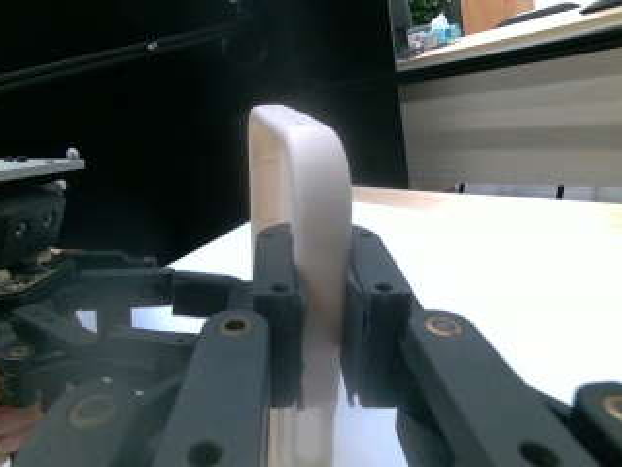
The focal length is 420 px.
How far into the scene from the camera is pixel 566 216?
440mm

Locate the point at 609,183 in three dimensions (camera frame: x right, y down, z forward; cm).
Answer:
(88.5, -14.8, 133.1)

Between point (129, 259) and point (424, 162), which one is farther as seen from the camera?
point (424, 162)

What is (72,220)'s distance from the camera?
118.8 cm

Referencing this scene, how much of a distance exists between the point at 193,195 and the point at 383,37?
30.97 inches

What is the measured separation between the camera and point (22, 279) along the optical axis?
0.18 meters

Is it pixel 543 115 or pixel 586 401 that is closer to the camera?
pixel 586 401

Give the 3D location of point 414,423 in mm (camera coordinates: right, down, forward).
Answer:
(17, 32, 73)

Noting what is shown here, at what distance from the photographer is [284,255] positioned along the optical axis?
0.09 metres

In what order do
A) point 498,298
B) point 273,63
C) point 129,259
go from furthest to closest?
point 273,63, point 498,298, point 129,259

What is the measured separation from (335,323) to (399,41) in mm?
2122

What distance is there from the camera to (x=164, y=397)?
61mm

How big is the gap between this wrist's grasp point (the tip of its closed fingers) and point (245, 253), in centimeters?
40.3

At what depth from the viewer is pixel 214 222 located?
1521 mm

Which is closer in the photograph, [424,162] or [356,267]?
[356,267]

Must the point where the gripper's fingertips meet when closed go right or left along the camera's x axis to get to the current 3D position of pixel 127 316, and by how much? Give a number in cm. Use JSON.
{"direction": "left", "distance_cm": 9.7}

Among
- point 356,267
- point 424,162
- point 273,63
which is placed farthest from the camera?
point 424,162

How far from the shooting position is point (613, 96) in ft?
4.04

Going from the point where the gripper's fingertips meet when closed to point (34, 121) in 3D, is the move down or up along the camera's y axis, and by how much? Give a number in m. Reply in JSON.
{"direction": "up", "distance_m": 0.308}

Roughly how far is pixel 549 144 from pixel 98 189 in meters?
1.41

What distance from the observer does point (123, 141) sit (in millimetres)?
1249

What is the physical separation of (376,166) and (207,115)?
1.997ft

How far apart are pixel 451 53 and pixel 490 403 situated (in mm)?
1465

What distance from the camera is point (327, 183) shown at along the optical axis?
3.20 inches

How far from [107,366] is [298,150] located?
4.55 inches

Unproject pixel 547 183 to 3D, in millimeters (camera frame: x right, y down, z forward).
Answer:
(775, -164, 1458)

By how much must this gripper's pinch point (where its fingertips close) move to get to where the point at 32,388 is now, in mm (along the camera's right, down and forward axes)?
(-98, 49, 29)
